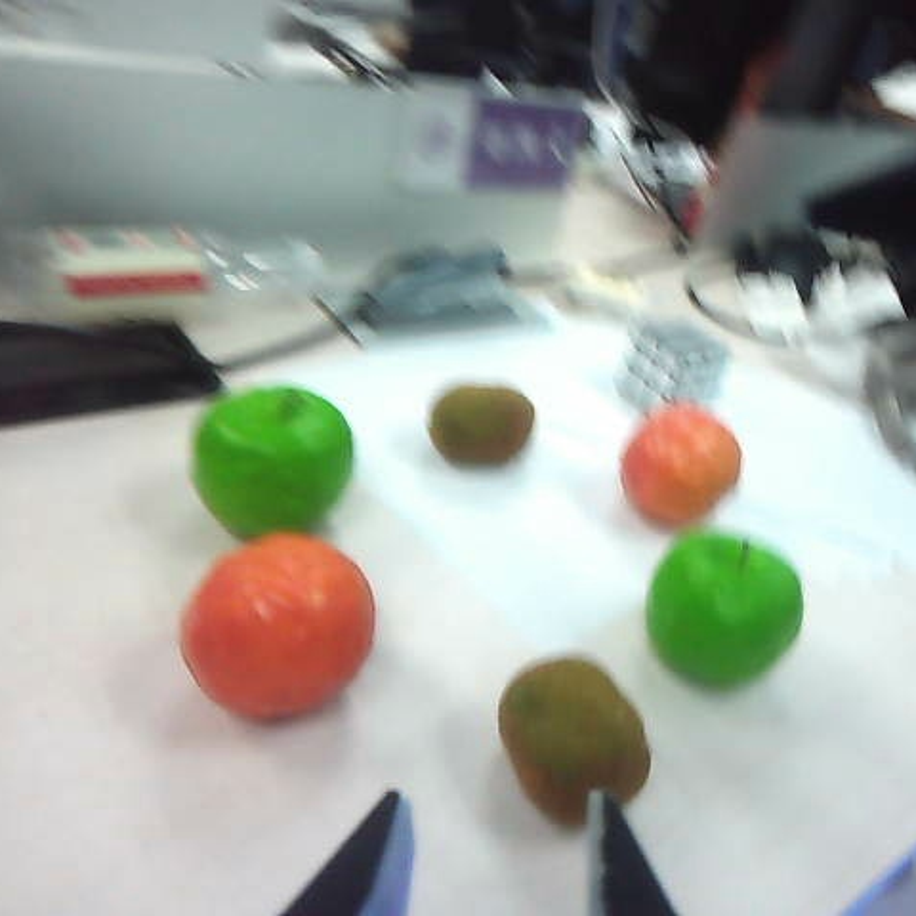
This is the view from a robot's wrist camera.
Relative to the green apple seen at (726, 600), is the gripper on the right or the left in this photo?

left

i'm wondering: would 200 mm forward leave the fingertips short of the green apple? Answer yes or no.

yes

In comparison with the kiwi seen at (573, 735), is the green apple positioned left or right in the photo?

right

